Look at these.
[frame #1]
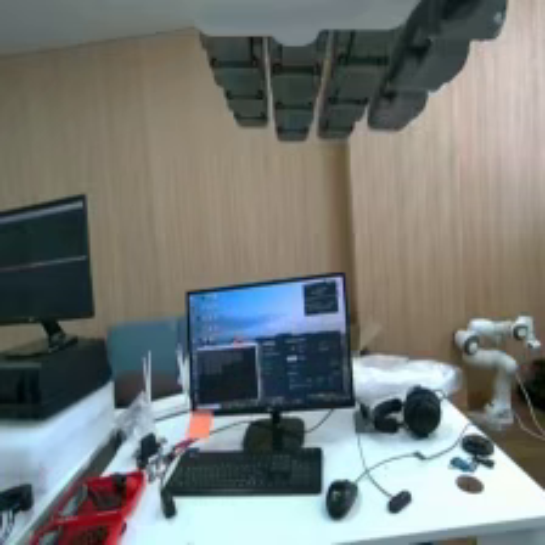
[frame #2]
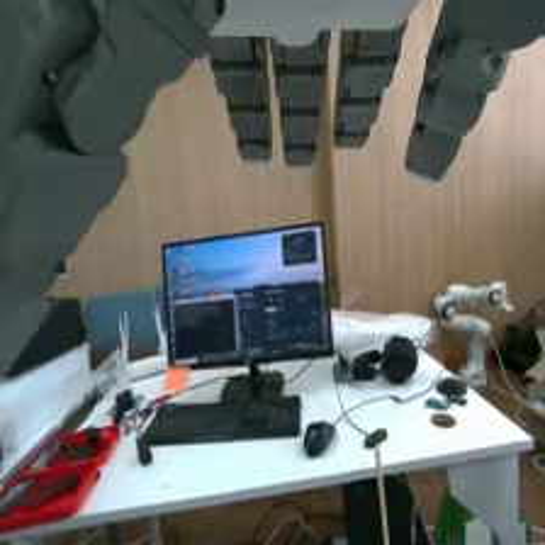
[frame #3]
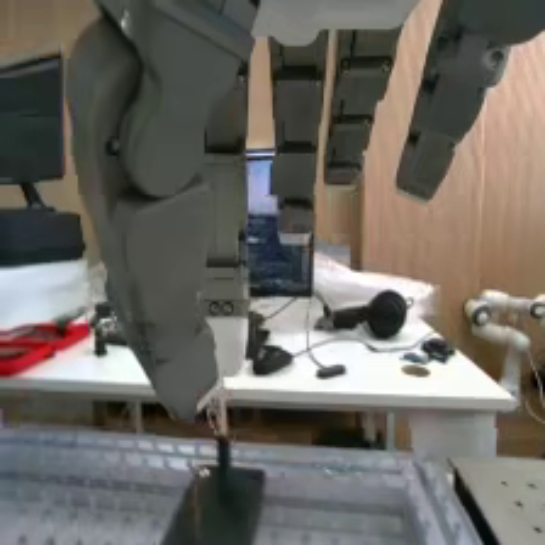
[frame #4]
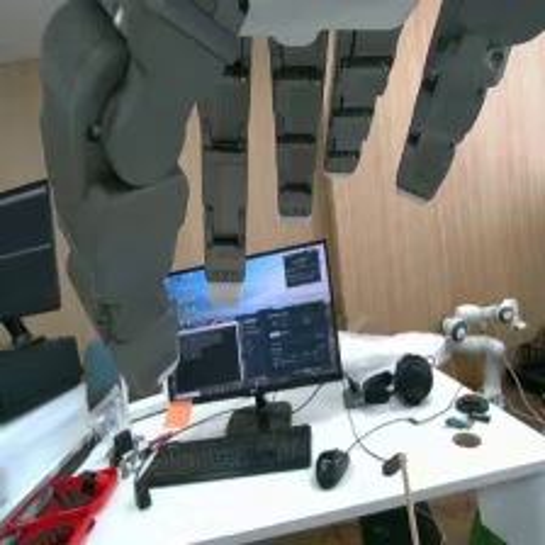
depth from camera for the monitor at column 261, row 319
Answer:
103.6 centimeters
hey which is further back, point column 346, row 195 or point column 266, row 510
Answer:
point column 346, row 195
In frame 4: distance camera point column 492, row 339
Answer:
246.6 centimeters
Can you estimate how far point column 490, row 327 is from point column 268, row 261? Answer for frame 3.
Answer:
201.7 centimeters
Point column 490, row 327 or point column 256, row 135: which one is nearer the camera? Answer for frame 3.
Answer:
point column 490, row 327
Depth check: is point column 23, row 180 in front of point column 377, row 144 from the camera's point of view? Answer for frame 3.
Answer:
yes
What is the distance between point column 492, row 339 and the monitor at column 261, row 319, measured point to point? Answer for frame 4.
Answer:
220.7 centimeters
